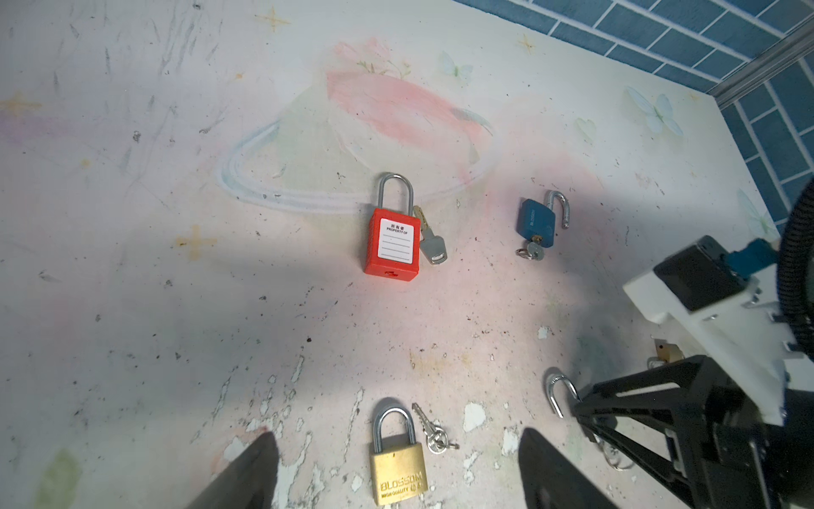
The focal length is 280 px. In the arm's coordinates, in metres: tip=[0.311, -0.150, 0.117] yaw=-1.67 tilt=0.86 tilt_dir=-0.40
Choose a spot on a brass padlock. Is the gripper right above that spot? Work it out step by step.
Brass padlock: at (397, 465)
Going straight down, the gripper lands at: (339, 416)
Offset right in the picture ≈ 0.037 m
Offset up in the picture ≈ -0.028 m
Picture right, in the arm's axes = (cos(yaw), sin(yaw)) = (cos(-1.67), sin(-1.67)) = (-0.099, -0.995)
Picture up, in the arm's axes = (-sin(yaw), cos(yaw)) = (0.995, -0.099)
Move = offset right * picture right + offset up * picture up = 0.037 * (-0.099, -0.995) + (-0.028) * (0.995, -0.099) = (-0.032, -0.034) m
Target = tip + move = (0.311, -0.150) + (-0.032, -0.034) = (0.279, -0.184) m
Distance to move = sqrt((-0.032)^2 + (-0.034)^2) = 0.047 m
Lined up (within 0.02 m)? 0.047 >= 0.02, so no
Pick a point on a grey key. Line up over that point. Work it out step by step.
Grey key: at (433, 248)
Going straight down, the gripper lands at: (339, 416)
Offset right in the picture ≈ 0.073 m
Offset up in the picture ≈ 0.122 m
Picture right, in the arm's axes = (cos(yaw), sin(yaw)) = (cos(-1.67), sin(-1.67)) = (-0.099, -0.995)
Picture up, in the arm's axes = (-sin(yaw), cos(yaw)) = (0.995, -0.099)
Move = offset right * picture right + offset up * picture up = 0.073 * (-0.099, -0.995) + 0.122 * (0.995, -0.099) = (0.114, -0.085) m
Target = tip + move = (0.311, -0.150) + (0.114, -0.085) = (0.425, -0.235) m
Distance to move = sqrt(0.114^2 + (-0.085)^2) = 0.142 m
Lined up before moving (within 0.02 m)? 0.142 >= 0.02, so no
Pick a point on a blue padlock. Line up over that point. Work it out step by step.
Blue padlock: at (538, 219)
Going straight down, the gripper lands at: (339, 416)
Offset right in the picture ≈ 0.182 m
Offset up in the picture ≈ 0.160 m
Picture right, in the arm's axes = (cos(yaw), sin(yaw)) = (cos(-1.67), sin(-1.67)) = (-0.099, -0.995)
Picture up, in the arm's axes = (-sin(yaw), cos(yaw)) = (0.995, -0.099)
Move = offset right * picture right + offset up * picture up = 0.182 * (-0.099, -0.995) + 0.160 * (0.995, -0.099) = (0.141, -0.197) m
Target = tip + move = (0.311, -0.150) + (0.141, -0.197) = (0.452, -0.347) m
Distance to move = sqrt(0.141^2 + (-0.197)^2) = 0.242 m
Lined up before moving (within 0.02 m)? 0.242 >= 0.02, so no
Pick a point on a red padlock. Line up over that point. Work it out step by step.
Red padlock: at (394, 239)
Going straight down, the gripper lands at: (339, 416)
Offset right in the picture ≈ 0.031 m
Offset up in the picture ≈ 0.116 m
Picture right, in the arm's axes = (cos(yaw), sin(yaw)) = (cos(-1.67), sin(-1.67)) = (-0.099, -0.995)
Picture up, in the arm's axes = (-sin(yaw), cos(yaw)) = (0.995, -0.099)
Move = offset right * picture right + offset up * picture up = 0.031 * (-0.099, -0.995) + 0.116 * (0.995, -0.099) = (0.112, -0.042) m
Target = tip + move = (0.311, -0.150) + (0.112, -0.042) = (0.423, -0.192) m
Distance to move = sqrt(0.112^2 + (-0.042)^2) = 0.120 m
Lined up before moving (within 0.02 m)? 0.120 >= 0.02, so no
